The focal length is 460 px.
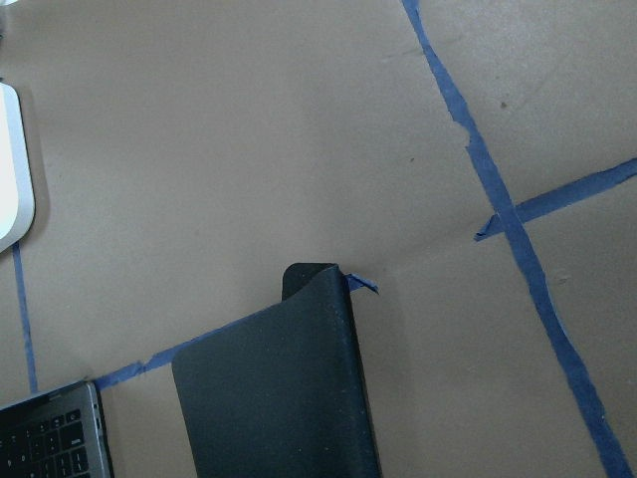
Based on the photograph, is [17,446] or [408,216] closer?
[408,216]

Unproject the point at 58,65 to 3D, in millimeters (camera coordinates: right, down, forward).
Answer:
(-247, -163, 433)

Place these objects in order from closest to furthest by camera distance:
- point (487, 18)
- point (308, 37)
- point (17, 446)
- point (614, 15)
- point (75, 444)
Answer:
point (614, 15)
point (487, 18)
point (308, 37)
point (75, 444)
point (17, 446)

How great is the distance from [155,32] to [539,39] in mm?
292

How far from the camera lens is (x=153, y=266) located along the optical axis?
34.5cm

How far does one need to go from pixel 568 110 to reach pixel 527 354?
0.124 m

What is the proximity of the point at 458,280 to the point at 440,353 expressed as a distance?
0.130ft

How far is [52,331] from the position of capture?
0.387 metres

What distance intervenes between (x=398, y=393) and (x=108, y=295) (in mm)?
240

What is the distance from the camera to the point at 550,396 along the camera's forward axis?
0.219 m

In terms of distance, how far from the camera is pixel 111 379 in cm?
34.8

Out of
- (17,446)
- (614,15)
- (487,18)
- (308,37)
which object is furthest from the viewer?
(17,446)

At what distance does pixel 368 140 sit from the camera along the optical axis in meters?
0.279

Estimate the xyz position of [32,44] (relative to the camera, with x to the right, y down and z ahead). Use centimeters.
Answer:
(-28.7, -19.3, 45.7)

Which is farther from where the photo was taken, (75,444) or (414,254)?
(75,444)

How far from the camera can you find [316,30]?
1.005 feet

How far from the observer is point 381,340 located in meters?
0.259

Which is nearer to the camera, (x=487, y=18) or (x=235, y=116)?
(x=487, y=18)

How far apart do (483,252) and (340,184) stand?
9.3 cm

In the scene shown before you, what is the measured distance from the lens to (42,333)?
0.393 meters

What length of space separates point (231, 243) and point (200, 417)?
11.7cm

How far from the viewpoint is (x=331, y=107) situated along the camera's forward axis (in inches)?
11.55

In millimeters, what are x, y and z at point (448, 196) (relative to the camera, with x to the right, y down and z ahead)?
(71, -22, 253)
